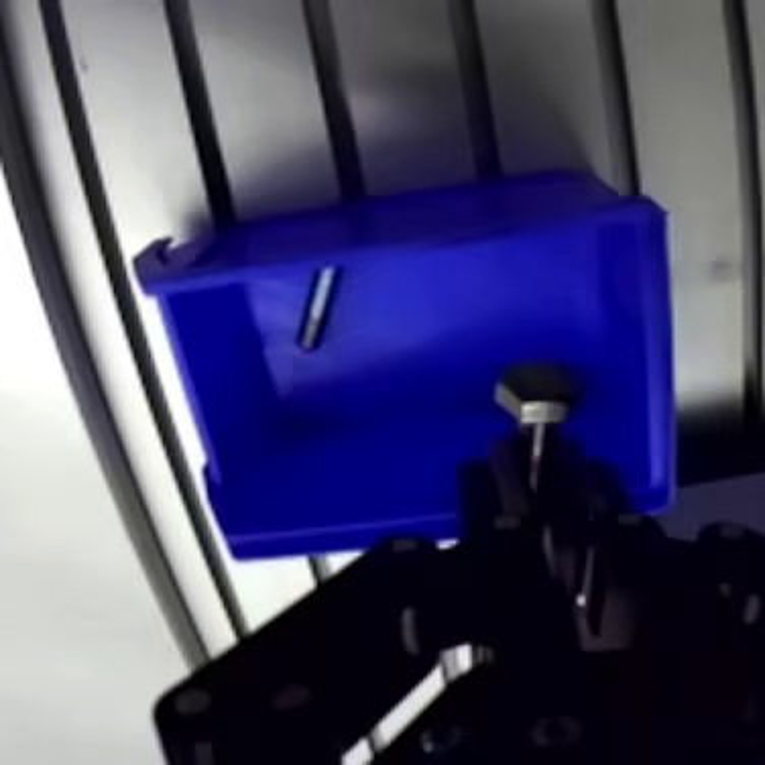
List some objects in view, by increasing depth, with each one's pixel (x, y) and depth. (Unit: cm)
small metal pin: [322, 291], 28.4 cm
blue plastic bin: [340, 367], 30.7 cm

